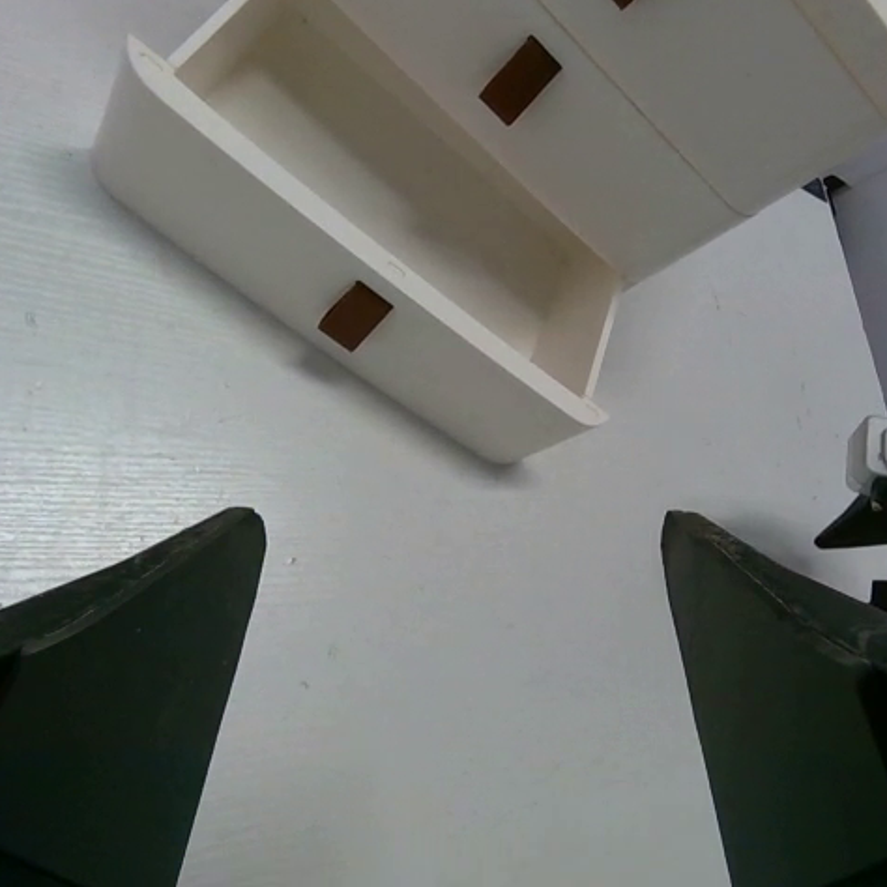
In the left-right direction, the pulled-out shallow white drawer at x=401, y=195 is displaced from the claw by 4.7 cm to the left.
The gripper's remaining advance to be level with the pulled-out shallow white drawer at x=401, y=195 is 30.7 cm.
